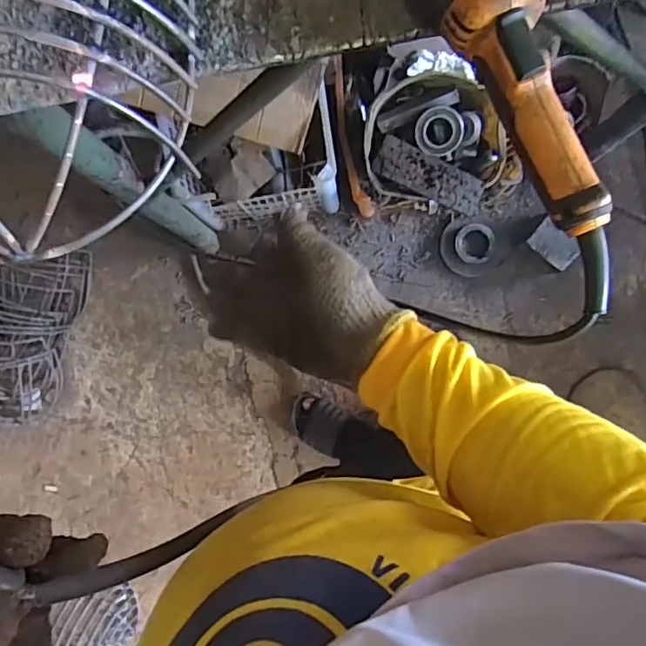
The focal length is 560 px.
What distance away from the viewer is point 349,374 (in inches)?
16.34

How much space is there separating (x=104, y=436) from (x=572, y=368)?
1055 mm

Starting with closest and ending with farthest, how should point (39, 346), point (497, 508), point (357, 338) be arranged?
point (497, 508) < point (357, 338) < point (39, 346)

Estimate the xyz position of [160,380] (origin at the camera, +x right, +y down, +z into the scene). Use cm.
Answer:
(-37.0, 13.2, 127.1)

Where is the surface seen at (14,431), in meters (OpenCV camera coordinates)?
(-0.704, 0.247, 1.275)

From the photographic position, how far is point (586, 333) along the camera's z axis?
3.996 feet

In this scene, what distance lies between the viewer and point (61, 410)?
1.277m

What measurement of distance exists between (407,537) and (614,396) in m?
1.068

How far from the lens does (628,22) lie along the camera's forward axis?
1.225m

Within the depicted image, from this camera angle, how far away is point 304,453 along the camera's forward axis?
4.205 feet

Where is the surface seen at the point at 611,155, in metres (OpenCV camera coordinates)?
(0.617, -0.358, 1.194)

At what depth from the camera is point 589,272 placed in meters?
0.329

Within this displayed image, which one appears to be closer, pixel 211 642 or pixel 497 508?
pixel 211 642

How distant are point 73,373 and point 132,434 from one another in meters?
0.195

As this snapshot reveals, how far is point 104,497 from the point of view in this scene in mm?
1280

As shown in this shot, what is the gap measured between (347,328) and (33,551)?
0.231 m

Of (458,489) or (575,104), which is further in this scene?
(575,104)

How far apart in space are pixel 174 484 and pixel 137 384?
242 millimetres

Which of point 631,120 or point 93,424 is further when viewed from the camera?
point 93,424

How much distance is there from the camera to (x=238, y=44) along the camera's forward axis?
37.8 cm

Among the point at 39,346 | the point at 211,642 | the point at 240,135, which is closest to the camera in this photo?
the point at 211,642

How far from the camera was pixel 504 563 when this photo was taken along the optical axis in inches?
9.82

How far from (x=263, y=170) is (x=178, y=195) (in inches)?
6.92
